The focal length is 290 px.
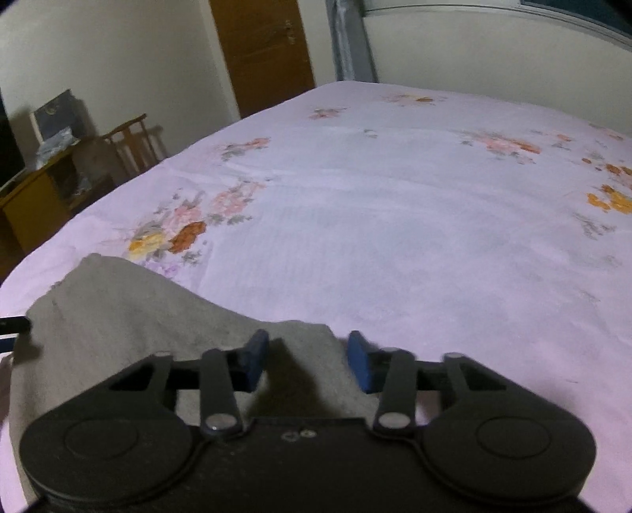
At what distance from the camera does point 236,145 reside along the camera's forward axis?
0.593m

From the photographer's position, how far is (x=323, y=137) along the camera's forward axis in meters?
0.519

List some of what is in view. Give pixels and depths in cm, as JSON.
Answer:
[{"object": "pants", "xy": [118, 311], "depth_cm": 18.8}, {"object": "slatted wooden chair", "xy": [132, 142], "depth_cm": 158.3}, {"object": "brown wooden door", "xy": [262, 51], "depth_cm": 161.7}]

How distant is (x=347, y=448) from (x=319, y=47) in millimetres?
1910

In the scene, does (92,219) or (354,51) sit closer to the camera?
(92,219)

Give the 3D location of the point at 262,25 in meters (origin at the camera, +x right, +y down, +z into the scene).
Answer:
(-0.318, -1.655, 1.449)

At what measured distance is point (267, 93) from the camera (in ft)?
6.081

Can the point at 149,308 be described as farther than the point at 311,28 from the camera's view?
No

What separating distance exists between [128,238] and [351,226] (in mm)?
327

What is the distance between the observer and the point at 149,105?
64.95 inches

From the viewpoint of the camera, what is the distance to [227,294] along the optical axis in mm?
246

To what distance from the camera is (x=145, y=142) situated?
167.5 centimetres

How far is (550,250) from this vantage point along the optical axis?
19.4 cm

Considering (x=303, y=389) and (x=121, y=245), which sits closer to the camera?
(x=303, y=389)

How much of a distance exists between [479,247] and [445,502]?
228 mm

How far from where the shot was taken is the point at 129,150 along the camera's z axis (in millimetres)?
1599

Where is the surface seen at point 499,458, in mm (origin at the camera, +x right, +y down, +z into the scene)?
(37, 36, 39)

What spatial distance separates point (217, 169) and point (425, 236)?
0.411 metres
